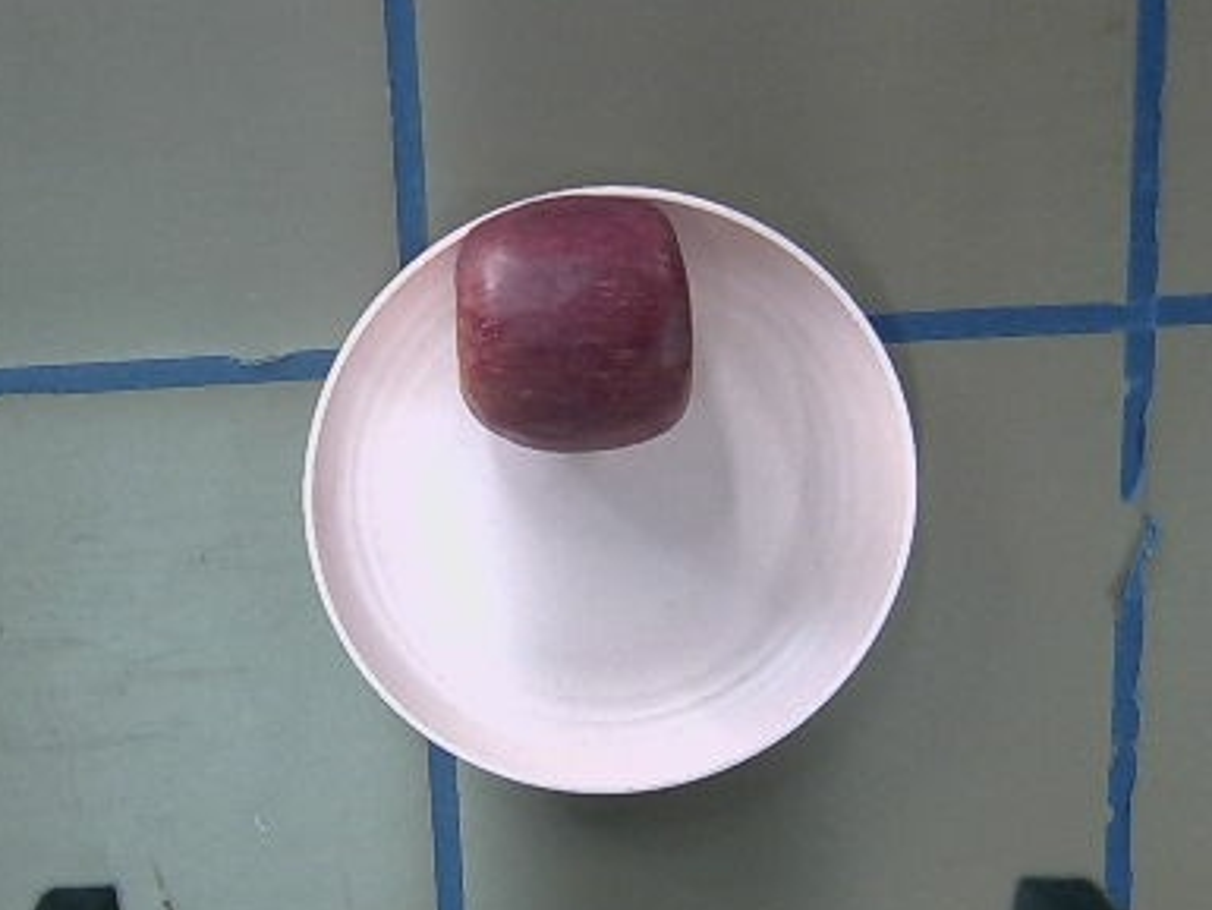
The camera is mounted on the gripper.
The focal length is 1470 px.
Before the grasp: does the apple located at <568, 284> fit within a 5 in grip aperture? Yes
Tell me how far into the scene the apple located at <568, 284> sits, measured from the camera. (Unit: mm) 408 mm
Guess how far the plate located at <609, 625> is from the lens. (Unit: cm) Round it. 50 cm
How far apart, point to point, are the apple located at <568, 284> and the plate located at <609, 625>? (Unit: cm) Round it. 14 cm
